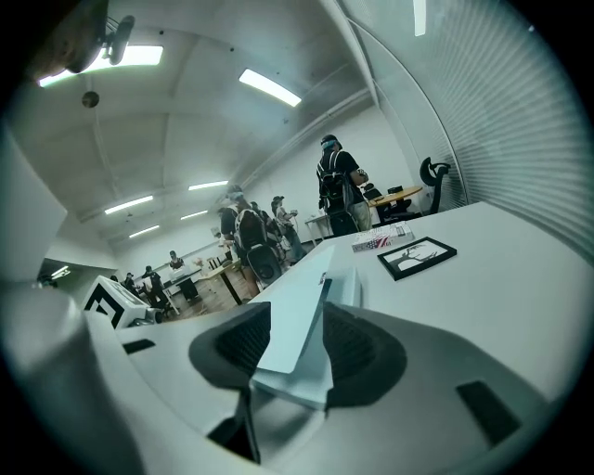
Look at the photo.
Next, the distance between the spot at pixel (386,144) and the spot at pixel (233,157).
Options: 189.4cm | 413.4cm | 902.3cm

413.4cm

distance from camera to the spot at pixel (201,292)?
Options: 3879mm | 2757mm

3879mm

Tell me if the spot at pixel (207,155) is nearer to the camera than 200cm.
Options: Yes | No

No

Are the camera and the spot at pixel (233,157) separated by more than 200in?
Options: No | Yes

No

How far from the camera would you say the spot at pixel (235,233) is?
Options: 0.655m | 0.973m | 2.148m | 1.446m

1.446m

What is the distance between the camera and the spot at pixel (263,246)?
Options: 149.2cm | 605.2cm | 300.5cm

149.2cm

